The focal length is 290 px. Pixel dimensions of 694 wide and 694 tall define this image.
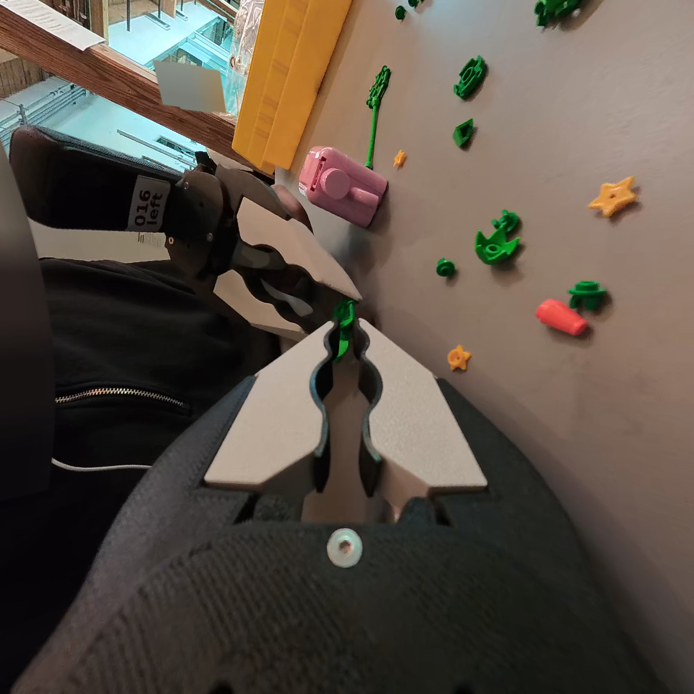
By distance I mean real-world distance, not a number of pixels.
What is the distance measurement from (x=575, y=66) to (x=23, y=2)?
2.34m

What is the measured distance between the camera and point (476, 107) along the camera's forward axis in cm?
13.9

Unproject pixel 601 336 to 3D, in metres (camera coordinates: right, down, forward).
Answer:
(0.068, -0.003, 0.078)

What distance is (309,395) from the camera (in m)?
0.09

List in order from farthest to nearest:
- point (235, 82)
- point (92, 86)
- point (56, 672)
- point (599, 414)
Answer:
point (92, 86) > point (235, 82) > point (599, 414) > point (56, 672)

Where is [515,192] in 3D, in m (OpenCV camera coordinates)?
(0.064, -0.059, 0.111)

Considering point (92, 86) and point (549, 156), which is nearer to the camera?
point (549, 156)

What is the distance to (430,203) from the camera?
0.15m

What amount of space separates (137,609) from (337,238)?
0.26m

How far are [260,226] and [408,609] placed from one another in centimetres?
19.3

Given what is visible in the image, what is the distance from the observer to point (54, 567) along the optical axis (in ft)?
0.60

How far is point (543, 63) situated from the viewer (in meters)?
0.11

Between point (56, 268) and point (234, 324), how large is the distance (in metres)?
0.18

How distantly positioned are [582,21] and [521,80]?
2.1 cm

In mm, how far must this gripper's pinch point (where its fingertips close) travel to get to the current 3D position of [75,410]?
230

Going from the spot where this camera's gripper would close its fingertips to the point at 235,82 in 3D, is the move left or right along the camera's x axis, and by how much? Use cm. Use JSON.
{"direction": "left", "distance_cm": 21.4}

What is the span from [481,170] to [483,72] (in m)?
0.05

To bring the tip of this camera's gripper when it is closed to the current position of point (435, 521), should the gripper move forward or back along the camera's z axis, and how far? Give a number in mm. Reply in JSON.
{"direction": "back", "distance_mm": 93}

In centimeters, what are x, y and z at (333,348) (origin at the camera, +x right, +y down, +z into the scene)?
(-0.6, 0.1, 12.7)

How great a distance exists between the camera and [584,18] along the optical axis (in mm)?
101

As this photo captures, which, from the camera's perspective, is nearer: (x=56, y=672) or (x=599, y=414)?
(x=56, y=672)

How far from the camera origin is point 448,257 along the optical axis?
5.31 inches

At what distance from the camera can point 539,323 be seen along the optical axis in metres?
0.09

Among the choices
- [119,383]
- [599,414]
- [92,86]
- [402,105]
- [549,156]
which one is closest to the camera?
[599,414]

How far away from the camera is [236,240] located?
0.698 feet

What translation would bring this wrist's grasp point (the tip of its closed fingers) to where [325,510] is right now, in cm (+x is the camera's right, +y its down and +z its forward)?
(-1.4, 11.7, 3.0)

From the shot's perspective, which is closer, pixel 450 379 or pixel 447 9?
pixel 450 379
